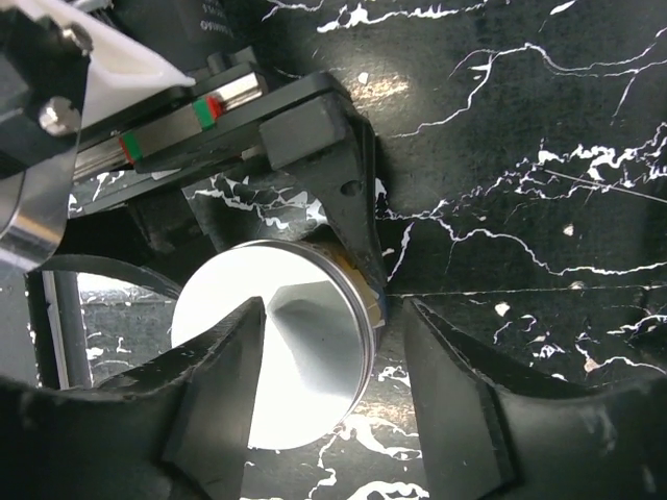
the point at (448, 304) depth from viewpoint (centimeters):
21.0
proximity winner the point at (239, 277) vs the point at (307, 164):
point at (307, 164)
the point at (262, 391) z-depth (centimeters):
16.1
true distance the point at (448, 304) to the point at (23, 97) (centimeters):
18.9
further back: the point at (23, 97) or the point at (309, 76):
point at (309, 76)
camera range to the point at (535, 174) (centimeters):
19.5
